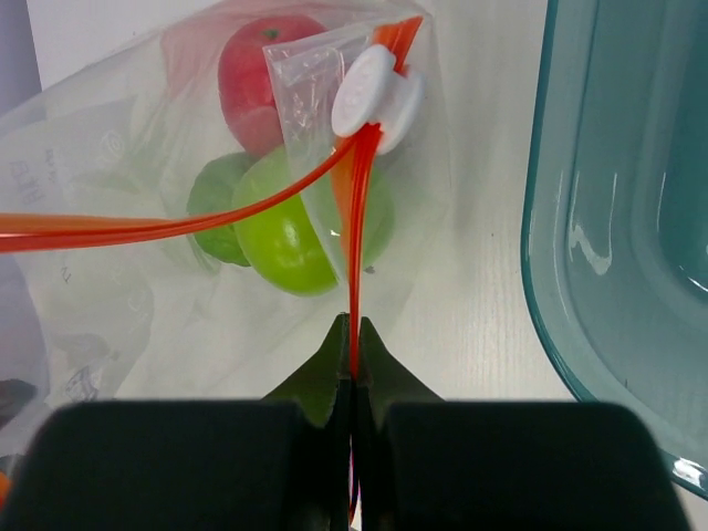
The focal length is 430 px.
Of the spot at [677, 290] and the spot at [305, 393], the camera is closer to the spot at [305, 393].
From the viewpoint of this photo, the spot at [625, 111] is 18.9 cm away.
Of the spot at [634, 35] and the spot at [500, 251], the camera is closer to the spot at [634, 35].
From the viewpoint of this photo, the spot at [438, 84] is 23.8 cm away.
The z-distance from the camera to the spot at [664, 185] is 18.5 cm.
